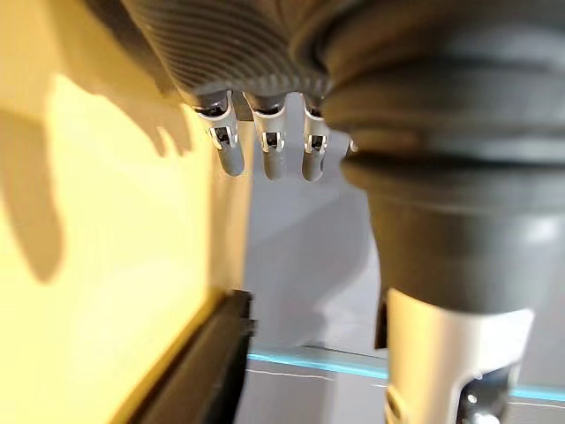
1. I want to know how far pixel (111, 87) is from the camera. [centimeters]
9 centimeters
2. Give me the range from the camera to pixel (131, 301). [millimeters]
117 millimeters
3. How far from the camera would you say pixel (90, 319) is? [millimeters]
94 millimeters
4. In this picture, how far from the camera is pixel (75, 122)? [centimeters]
8 centimeters
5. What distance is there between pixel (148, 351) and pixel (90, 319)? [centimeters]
5 centimeters
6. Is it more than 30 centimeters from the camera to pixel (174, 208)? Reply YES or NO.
NO
